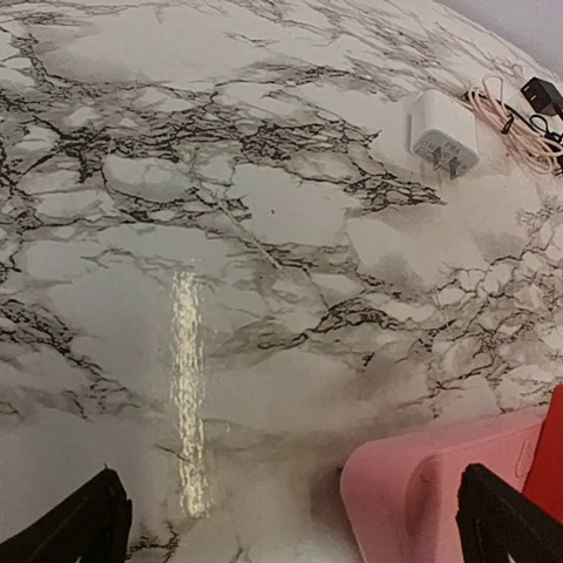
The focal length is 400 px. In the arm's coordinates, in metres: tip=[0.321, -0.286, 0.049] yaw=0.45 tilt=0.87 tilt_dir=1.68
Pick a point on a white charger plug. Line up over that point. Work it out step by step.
White charger plug: at (443, 128)
Spot straight below the gripper: (248, 479)
Offset right in the image: about 0.102 m
Offset up in the image: about 0.176 m
Image right, in the arm's axes = (cos(yaw), sin(yaw)) = (cos(0.45), sin(0.45)) = (0.900, 0.435)
Image up, in the arm's axes = (-sin(yaw), cos(yaw)) = (-0.435, 0.900)
Move = offset right * image right + offset up * image up = 0.102 * (0.900, 0.435) + 0.176 * (-0.435, 0.900) = (0.015, 0.203) m
Goal = tip + move = (0.321, -0.286) + (0.015, 0.203) = (0.336, -0.083) m
Length of the move = sqrt(0.015^2 + 0.203^2) = 0.204 m
Lined up to begin with (within 0.02 m)? 0.204 >= 0.02, so no
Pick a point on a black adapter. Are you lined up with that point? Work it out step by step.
Black adapter: at (543, 96)
Spot straight below the gripper: (248, 479)
Offset right in the image: about 0.300 m
Offset up in the image: about 0.324 m
Image right, in the arm's axes = (cos(yaw), sin(yaw)) = (cos(0.45), sin(0.45)) = (0.900, 0.435)
Image up, in the arm's axes = (-sin(yaw), cos(yaw)) = (-0.435, 0.900)
Move = offset right * image right + offset up * image up = 0.300 * (0.900, 0.435) + 0.324 * (-0.435, 0.900) = (0.129, 0.422) m
Goal = tip + move = (0.321, -0.286) + (0.129, 0.422) = (0.450, 0.136) m
Length of the move = sqrt(0.129^2 + 0.422^2) = 0.441 m
Lined up (within 0.02 m)? 0.441 >= 0.02, so no
